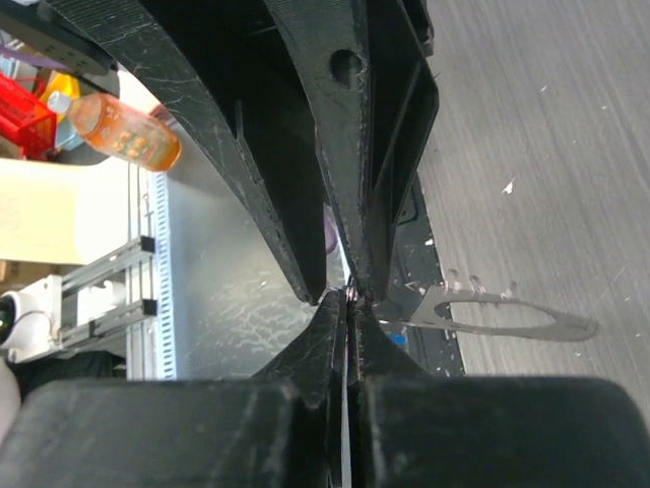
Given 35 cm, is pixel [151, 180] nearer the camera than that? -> no
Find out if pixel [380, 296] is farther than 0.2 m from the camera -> no
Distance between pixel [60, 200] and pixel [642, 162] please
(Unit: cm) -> 182.1 cm
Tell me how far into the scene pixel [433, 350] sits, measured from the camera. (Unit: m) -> 0.499 m
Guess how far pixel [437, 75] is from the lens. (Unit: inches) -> 22.3 in
